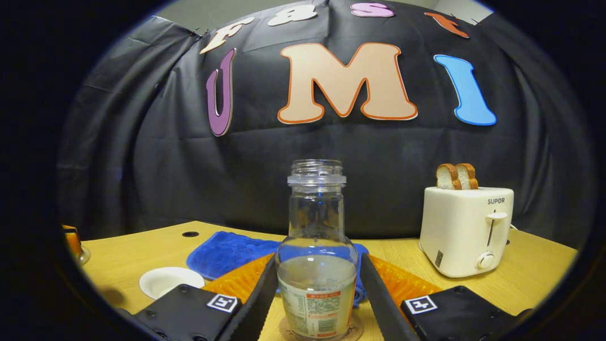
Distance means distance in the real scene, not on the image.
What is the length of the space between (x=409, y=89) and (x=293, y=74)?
330 mm

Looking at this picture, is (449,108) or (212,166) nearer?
(449,108)

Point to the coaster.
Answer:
(321,340)

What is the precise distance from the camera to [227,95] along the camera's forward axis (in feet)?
1.429

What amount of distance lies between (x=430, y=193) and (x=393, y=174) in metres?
0.112

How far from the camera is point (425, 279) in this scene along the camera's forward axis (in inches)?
8.06

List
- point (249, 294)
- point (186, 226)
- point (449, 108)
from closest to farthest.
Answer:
point (249, 294) → point (449, 108) → point (186, 226)

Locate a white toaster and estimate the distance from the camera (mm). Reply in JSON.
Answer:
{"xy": [465, 229], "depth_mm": 171}

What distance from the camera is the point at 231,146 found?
0.541 meters

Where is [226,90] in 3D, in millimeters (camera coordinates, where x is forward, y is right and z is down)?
(430, -221, -256)

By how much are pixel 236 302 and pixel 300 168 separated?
102 mm

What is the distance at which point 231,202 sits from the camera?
21.95 inches

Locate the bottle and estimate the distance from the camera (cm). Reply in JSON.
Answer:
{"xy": [317, 267], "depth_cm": 10.3}

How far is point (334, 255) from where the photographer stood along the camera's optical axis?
107 millimetres

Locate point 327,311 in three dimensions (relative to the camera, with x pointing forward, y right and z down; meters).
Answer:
(0.095, 0.014, 0.119)

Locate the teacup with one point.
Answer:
[170,281]

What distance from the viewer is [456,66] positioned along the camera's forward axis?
0.327 m

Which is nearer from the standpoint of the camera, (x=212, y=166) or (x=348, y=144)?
(x=348, y=144)

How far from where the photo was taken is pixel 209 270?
0.239 meters

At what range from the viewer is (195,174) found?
0.596 metres

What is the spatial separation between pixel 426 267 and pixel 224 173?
2.035 ft
